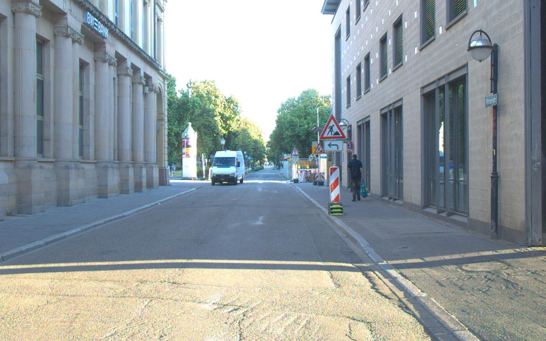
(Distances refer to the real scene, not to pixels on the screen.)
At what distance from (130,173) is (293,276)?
68.4 ft

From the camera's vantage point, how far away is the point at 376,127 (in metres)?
22.8

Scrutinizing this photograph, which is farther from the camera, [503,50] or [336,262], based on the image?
[503,50]

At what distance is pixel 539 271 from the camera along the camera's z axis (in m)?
7.45

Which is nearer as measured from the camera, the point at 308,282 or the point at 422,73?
the point at 308,282

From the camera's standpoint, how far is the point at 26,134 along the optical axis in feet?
53.6

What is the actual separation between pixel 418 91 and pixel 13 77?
38.6 feet

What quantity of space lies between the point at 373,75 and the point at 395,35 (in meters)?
4.05

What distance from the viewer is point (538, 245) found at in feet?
30.2

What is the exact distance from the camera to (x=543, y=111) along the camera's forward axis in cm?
921

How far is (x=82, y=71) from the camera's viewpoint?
23193mm

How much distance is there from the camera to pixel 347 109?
31.2 meters

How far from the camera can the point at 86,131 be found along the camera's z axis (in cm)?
2322

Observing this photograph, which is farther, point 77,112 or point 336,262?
point 77,112

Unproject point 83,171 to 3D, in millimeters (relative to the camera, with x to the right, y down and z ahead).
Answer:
(-6939, 30, 20618)

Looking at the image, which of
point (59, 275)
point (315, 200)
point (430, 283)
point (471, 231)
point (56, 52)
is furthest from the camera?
point (315, 200)

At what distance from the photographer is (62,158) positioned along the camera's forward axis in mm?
19324

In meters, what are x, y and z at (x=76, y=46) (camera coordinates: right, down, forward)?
(-7.09, -4.28, 20.22)

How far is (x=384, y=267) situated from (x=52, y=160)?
45.5 feet

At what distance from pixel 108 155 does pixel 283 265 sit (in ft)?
55.8

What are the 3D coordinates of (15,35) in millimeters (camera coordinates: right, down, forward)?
(-7521, -3765, 16338)

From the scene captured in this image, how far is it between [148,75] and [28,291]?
2612 centimetres

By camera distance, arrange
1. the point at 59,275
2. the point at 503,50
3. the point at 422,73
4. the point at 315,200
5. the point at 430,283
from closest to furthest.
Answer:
the point at 430,283
the point at 59,275
the point at 503,50
the point at 422,73
the point at 315,200
